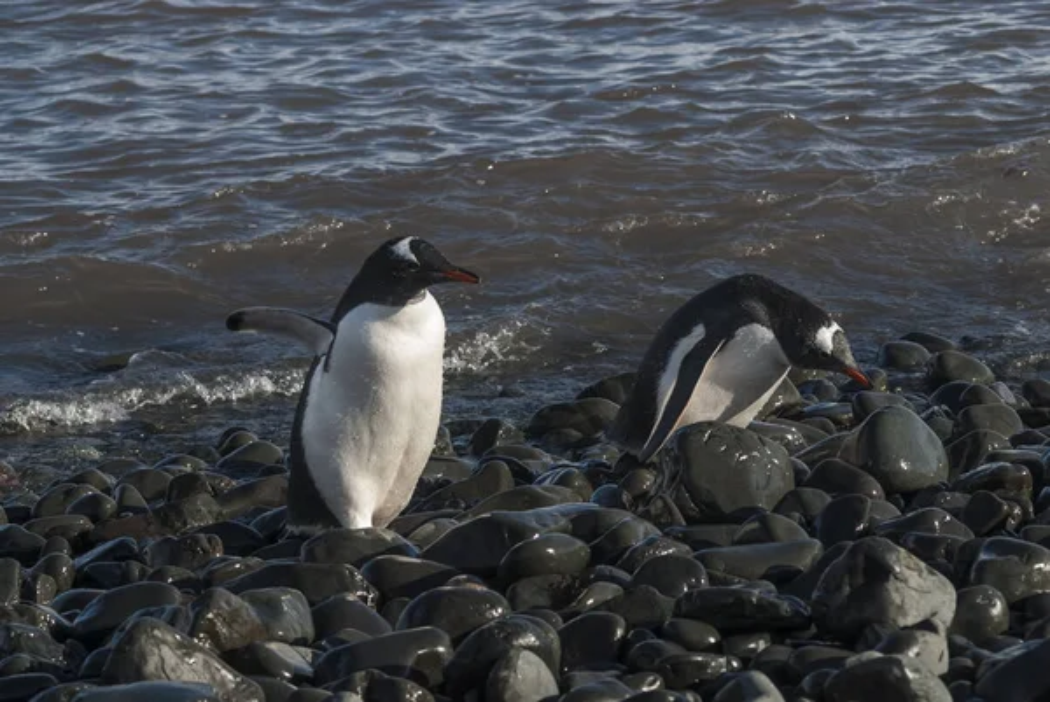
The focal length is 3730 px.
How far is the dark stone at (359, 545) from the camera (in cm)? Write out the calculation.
Opposite edges: (300, 552), (418, 550)
Real span ~ 35.9 cm
Span in pixels = sqrt((418 - 300)**2 + (552 - 550)**2) = 118 px
Distance = focal length * real span / span in pixels = 3730 * 35.9 / 118 = 1134.8 cm
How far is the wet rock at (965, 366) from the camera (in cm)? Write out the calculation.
Opposite edges: (927, 377), (994, 374)
Real span ~ 29.2 cm
Span in pixels = sqrt((994 - 927)**2 + (377 - 374)**2) = 67 px
Distance = focal length * real span / span in pixels = 3730 * 29.2 / 67 = 1625.6 cm
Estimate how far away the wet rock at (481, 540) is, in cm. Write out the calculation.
Opposite edges: (421, 556), (541, 530)
Real span ~ 35.8 cm
Span in pixels = sqrt((541 - 421)**2 + (556 - 530)**2) = 123 px
Distance = focal length * real span / span in pixels = 3730 * 35.8 / 123 = 1085.6 cm
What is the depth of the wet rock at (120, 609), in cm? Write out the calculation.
Opposite edges: (70, 634), (171, 585)
Real span ~ 31.1 cm
Span in pixels = sqrt((171 - 70)**2 + (634 - 585)**2) = 112 px
Distance = focal length * real span / span in pixels = 3730 * 31.1 / 112 = 1035.7 cm
